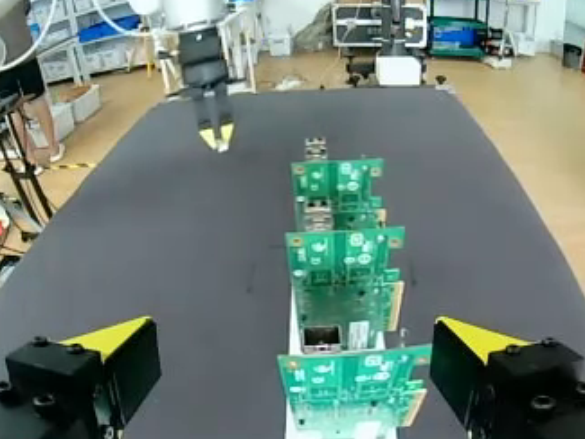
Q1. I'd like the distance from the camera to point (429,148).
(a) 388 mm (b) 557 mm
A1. (b)

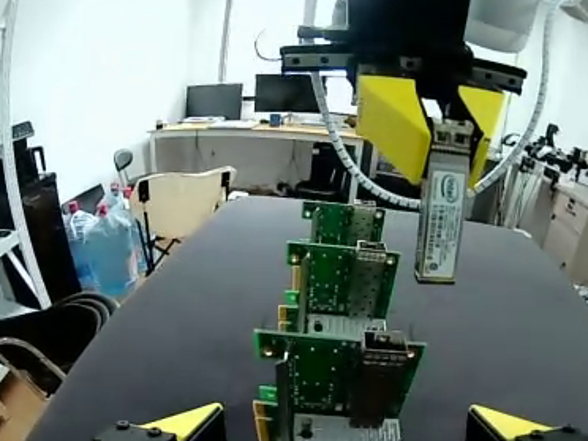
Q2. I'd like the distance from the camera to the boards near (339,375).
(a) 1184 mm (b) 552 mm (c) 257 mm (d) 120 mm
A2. (d)

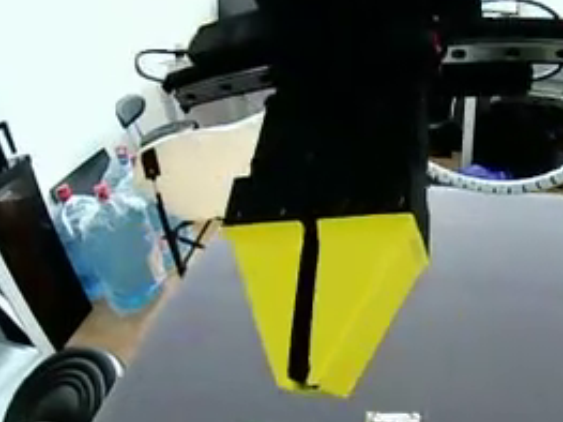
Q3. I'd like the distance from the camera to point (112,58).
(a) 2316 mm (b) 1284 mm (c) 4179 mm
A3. (a)

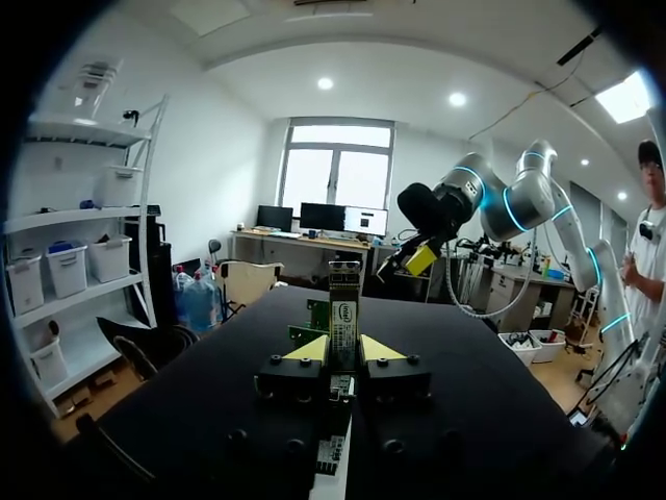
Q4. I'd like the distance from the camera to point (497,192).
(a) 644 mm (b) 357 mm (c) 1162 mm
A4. (b)

